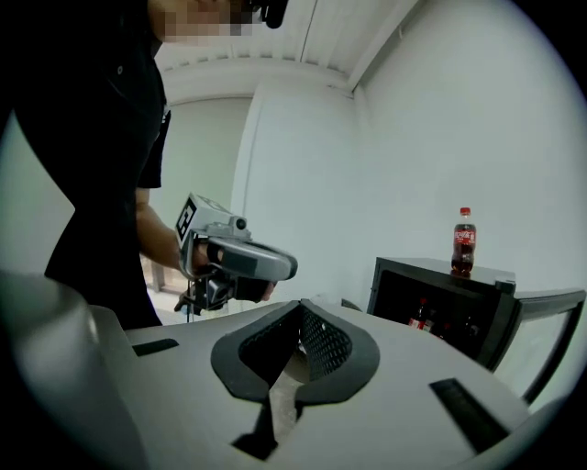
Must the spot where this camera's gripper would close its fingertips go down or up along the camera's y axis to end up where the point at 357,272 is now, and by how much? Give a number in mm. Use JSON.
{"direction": "down", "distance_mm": 256}

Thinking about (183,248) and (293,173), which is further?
(293,173)

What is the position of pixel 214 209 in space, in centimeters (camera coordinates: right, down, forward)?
(-11.1, -3.2, 17.2)

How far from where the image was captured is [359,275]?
99.9 centimetres

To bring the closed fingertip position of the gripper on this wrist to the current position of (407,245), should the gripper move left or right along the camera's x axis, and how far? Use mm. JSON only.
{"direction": "right", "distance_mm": 653}

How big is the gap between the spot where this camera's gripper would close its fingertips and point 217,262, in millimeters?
104

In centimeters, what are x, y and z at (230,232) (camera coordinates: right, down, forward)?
(-9.2, -0.1, 18.6)

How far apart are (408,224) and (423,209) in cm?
12.0

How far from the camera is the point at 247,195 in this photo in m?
0.95

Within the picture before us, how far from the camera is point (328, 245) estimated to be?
103.9 cm

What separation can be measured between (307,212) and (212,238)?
897mm

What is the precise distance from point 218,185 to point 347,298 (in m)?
1.44

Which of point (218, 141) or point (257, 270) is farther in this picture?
point (218, 141)

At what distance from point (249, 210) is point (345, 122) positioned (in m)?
1.22

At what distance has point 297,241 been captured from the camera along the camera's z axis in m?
1.00

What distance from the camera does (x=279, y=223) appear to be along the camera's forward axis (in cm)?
98.6

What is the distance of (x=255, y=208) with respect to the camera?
37.74 inches

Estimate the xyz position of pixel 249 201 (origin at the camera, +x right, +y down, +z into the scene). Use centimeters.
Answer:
(-32.7, -22.8, 95.2)

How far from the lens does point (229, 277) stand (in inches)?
6.92

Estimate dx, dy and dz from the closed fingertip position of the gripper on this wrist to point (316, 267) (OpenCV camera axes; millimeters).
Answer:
(167, 205, 917)

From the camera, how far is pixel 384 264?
377mm

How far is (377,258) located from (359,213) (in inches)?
30.05

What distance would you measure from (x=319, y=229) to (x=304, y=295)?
1.698 ft

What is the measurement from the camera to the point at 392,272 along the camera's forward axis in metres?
0.35

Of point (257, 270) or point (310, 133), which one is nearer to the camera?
point (257, 270)
